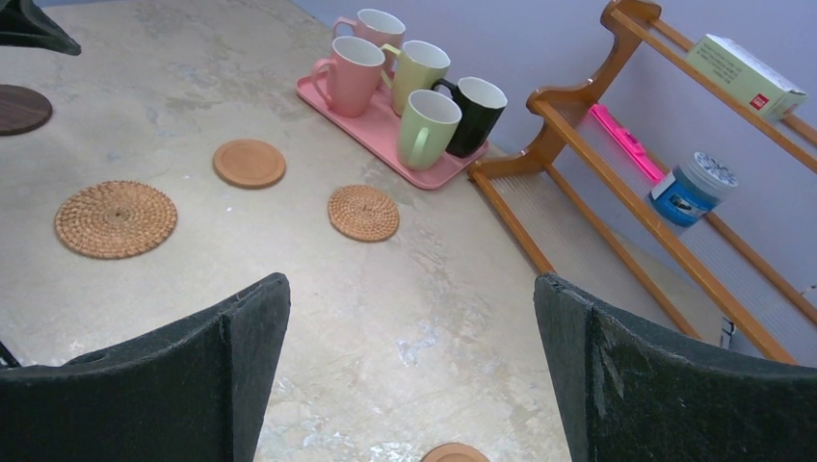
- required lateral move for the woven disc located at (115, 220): left
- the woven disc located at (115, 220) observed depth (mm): 440
